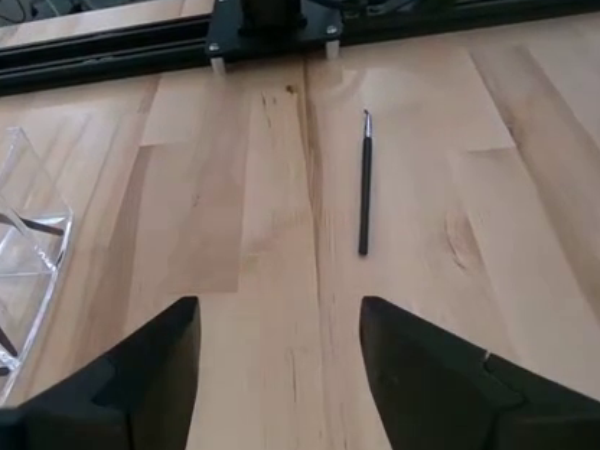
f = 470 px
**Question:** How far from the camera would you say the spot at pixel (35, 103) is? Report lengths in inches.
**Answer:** approximately 17.3 inches

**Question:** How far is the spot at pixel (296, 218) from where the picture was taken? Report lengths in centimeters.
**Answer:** approximately 30.6 centimeters

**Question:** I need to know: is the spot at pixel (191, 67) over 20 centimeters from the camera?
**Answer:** yes

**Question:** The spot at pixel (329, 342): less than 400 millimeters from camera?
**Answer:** yes

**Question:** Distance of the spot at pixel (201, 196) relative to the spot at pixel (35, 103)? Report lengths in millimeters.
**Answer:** approximately 246 millimeters

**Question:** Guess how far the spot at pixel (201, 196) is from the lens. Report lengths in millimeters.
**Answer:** approximately 327 millimeters

